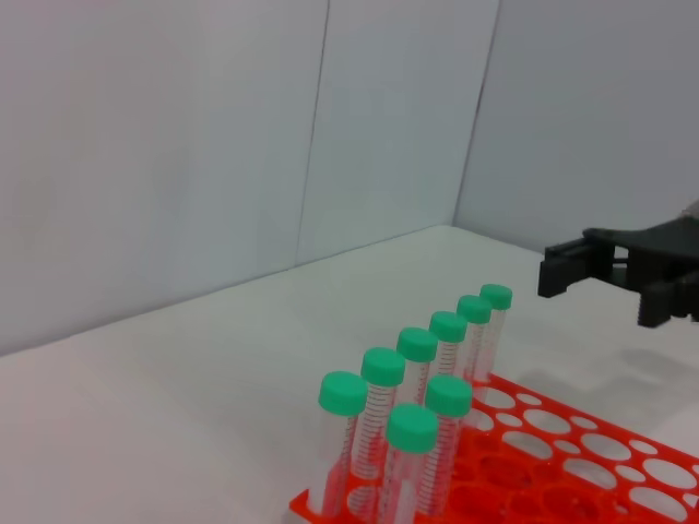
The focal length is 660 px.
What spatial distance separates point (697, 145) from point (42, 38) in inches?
29.77

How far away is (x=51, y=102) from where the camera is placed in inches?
18.15

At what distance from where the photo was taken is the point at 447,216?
1013 mm

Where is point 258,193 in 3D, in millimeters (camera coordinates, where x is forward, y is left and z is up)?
(658, 83, 70)

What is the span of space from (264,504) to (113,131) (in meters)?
0.296

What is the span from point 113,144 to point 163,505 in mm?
274

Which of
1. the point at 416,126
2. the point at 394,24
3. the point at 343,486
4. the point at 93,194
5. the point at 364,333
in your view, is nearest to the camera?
the point at 343,486

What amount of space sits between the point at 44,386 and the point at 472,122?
0.708 metres

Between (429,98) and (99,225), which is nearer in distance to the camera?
(99,225)

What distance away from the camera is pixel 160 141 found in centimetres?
54.3

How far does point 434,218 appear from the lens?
3.226 feet

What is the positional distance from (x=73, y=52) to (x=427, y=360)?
0.322 meters

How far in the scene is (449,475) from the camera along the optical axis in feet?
1.057

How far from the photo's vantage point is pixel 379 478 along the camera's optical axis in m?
0.341

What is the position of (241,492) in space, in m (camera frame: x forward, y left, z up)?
(0.397, 0.059, -0.135)

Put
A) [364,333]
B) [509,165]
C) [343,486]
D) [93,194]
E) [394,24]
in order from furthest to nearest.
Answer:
[509,165], [394,24], [364,333], [93,194], [343,486]

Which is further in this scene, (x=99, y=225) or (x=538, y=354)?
(x=538, y=354)

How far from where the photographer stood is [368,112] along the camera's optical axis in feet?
2.492

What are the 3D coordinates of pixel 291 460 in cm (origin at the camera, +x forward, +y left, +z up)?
(43.1, 3.3, -12.7)

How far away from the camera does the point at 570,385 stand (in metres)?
0.590

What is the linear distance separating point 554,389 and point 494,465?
22.5cm

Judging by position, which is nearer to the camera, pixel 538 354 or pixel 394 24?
pixel 538 354

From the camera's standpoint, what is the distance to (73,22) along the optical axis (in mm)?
455
